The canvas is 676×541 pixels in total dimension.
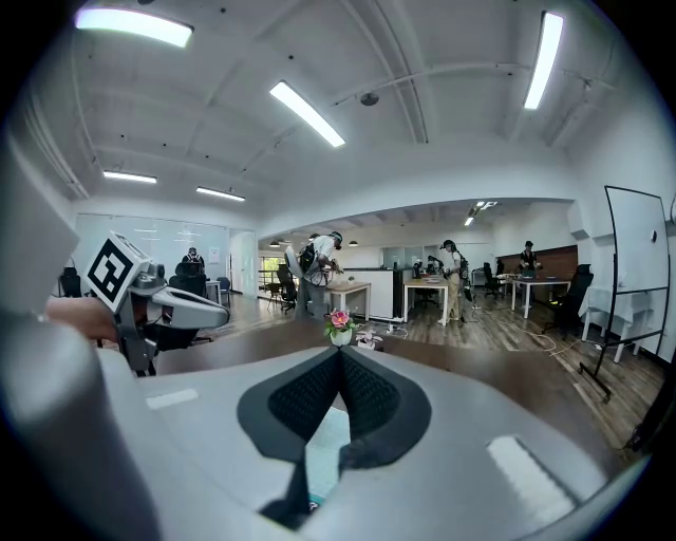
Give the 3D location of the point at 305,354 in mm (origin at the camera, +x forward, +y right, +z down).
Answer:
(88, -22, 53)

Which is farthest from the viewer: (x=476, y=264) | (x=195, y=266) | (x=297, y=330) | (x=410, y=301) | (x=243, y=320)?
(x=476, y=264)

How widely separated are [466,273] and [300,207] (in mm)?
3857

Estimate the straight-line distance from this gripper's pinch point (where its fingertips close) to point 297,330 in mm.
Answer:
728

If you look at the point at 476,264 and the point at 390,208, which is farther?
the point at 476,264

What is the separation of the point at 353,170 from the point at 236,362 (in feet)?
11.538

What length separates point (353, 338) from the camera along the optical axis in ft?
2.126

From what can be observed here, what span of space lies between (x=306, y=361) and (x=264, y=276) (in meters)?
4.994

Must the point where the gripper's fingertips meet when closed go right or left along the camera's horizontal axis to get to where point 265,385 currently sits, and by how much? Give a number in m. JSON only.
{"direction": "left", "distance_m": 0.026}

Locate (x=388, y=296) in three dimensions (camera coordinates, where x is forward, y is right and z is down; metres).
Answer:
(2.709, 0.817, 0.500)

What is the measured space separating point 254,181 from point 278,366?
193.15 inches

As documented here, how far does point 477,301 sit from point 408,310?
2.336m

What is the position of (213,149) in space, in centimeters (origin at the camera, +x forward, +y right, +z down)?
(227.5, -261.9, -243.0)

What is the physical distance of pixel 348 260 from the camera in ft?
17.107

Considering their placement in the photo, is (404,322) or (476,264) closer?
(404,322)

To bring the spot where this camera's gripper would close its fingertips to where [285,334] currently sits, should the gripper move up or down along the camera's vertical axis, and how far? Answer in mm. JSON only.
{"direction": "down", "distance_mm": 259}

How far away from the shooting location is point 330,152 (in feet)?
9.818

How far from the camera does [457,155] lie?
1.961 m

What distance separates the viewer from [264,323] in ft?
8.695

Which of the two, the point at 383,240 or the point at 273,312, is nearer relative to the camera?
the point at 273,312

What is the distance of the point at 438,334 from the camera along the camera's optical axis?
202.1cm

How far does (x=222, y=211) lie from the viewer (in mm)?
3852

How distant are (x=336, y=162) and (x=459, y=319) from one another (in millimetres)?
4060

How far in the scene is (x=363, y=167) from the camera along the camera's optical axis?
112.84 inches

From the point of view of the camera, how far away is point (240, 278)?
15.532 ft

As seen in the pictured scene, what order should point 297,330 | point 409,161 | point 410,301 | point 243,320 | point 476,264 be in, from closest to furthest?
1. point 297,330
2. point 409,161
3. point 243,320
4. point 410,301
5. point 476,264

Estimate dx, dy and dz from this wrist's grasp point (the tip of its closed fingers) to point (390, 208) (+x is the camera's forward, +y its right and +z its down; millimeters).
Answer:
(2564, 872, -1108)
